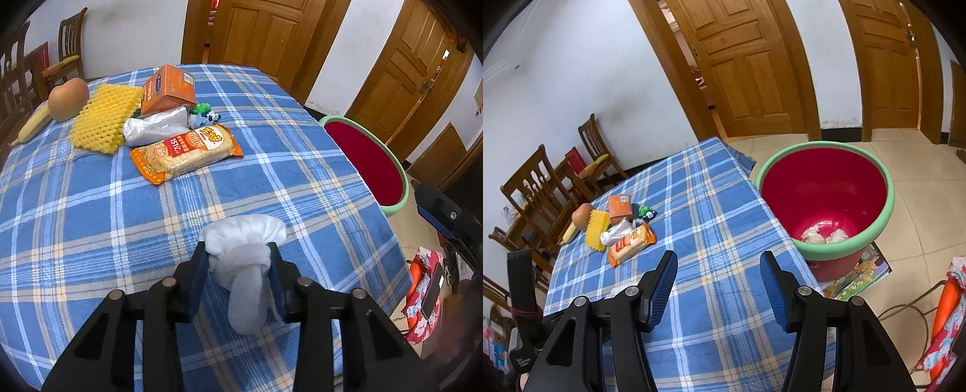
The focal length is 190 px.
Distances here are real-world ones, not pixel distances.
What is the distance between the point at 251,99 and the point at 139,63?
1446 millimetres

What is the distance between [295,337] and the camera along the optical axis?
0.108 m

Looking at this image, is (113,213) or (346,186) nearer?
(113,213)

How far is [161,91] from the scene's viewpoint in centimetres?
14.6

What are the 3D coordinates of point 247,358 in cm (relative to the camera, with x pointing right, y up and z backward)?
(0.6, -11.1, -9.5)

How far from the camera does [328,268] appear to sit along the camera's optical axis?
144 mm

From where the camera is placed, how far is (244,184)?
172 millimetres

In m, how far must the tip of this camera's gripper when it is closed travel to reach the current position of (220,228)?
0.025

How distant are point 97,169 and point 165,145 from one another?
7.9 cm

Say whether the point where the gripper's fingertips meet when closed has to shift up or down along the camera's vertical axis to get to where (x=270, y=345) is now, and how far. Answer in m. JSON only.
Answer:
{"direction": "down", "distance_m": 0.071}

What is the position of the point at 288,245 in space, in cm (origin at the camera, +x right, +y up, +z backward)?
(4.1, -3.8, -14.9)

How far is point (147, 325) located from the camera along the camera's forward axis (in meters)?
0.050

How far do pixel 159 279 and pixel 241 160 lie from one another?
0.134m

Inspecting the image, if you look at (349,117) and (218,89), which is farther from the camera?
(349,117)

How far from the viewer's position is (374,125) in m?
1.435

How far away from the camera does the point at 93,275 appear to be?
9.9 centimetres

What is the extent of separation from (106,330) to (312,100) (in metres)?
1.516

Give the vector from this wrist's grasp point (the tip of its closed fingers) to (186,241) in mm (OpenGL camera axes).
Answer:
(-40, 3, -4)

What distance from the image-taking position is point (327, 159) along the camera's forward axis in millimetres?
227

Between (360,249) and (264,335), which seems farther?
(360,249)

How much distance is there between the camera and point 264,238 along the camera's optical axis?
121 millimetres

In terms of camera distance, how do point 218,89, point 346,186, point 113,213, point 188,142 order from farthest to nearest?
point 218,89 > point 346,186 > point 188,142 > point 113,213

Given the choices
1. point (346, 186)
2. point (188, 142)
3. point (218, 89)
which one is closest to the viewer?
point (188, 142)

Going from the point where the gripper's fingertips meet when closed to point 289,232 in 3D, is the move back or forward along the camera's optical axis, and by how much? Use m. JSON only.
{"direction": "forward", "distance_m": 0.025}

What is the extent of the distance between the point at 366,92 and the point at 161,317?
160.7cm

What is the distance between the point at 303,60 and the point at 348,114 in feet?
1.799

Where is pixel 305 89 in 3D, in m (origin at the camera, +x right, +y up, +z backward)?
(0.479, 0.798, -1.121)
